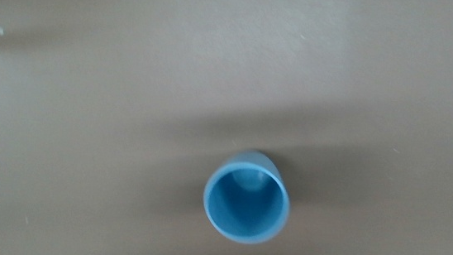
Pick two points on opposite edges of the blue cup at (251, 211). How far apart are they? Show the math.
True size ≈ 8.7 cm
Opposite edges: (226, 161), (266, 240)
Apparent size = √((266 - 226)² + (240 - 161)²) = 89 px
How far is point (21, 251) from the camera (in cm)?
46.0
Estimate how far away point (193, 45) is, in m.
0.367
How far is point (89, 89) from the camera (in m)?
0.389
